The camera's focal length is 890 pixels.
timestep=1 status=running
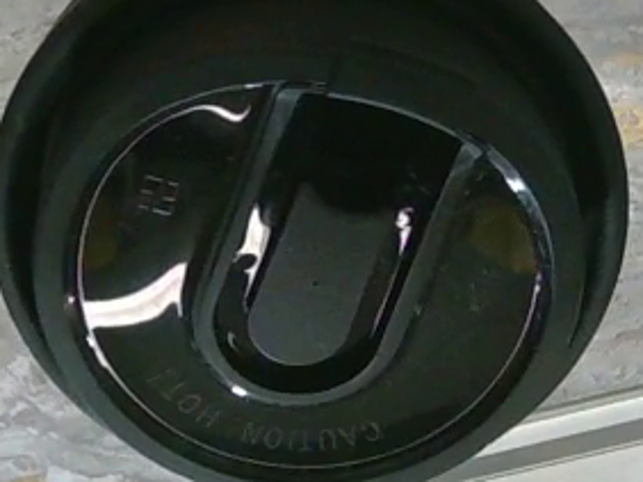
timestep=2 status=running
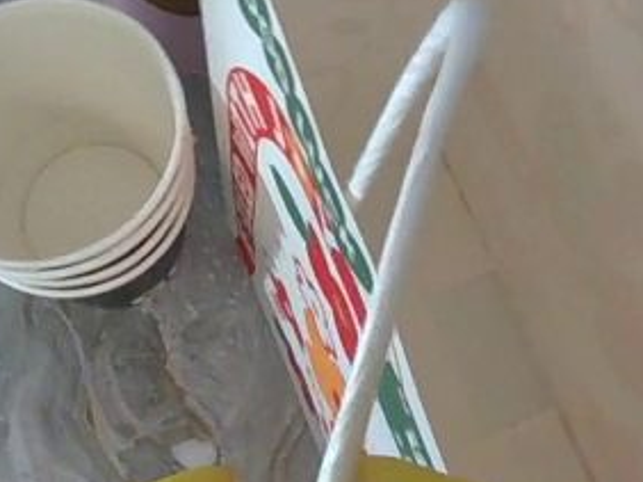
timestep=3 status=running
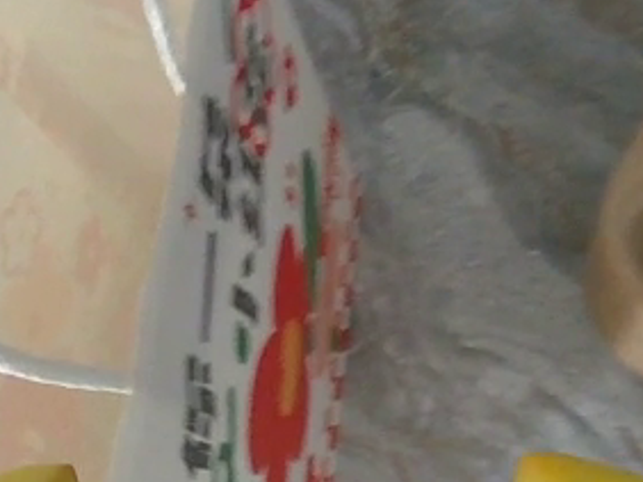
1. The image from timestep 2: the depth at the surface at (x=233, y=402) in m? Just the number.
0.408
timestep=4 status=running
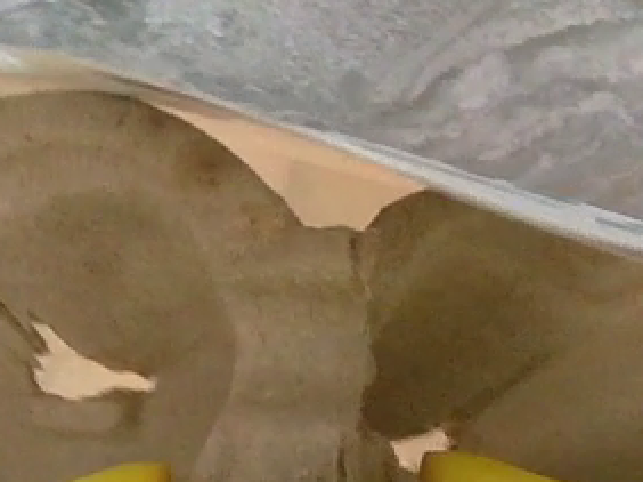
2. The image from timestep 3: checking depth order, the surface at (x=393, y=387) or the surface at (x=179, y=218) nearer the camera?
surface at (x=179, y=218)
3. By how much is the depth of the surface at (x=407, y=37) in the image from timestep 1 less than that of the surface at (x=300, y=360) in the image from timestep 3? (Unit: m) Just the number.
0.232
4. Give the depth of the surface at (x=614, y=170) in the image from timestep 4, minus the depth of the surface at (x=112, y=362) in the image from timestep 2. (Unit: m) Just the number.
-0.090
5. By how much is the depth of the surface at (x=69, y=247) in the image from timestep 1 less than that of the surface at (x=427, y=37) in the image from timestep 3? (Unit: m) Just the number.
0.374
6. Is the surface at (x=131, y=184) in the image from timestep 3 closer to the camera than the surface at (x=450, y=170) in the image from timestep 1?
no
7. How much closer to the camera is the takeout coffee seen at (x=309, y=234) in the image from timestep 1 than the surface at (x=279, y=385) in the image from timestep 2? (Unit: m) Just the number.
0.302
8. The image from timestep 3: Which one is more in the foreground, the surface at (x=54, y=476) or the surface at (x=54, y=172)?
surface at (x=54, y=476)
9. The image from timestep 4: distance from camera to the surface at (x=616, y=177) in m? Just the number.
0.318
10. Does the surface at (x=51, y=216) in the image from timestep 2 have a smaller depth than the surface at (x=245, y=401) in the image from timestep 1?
no
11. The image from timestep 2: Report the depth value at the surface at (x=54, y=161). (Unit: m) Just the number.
0.369
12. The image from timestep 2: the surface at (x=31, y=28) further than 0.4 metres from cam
no
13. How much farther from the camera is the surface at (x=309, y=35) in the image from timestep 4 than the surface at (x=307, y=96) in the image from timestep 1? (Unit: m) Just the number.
0.255
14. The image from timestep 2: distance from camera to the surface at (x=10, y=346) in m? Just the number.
0.407
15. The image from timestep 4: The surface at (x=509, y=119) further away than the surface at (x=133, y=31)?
no
